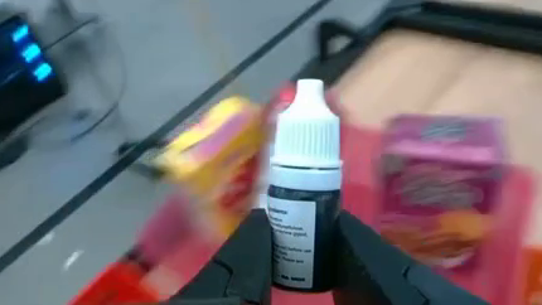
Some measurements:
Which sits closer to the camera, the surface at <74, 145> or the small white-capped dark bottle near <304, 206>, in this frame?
The small white-capped dark bottle near <304, 206>
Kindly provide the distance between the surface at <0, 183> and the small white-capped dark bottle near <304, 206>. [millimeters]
Roughly 2058 millimeters
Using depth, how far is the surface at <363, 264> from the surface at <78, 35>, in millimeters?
Roughly 3086 millimeters
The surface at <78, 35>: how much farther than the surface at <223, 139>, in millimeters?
Roughly 2453 millimeters
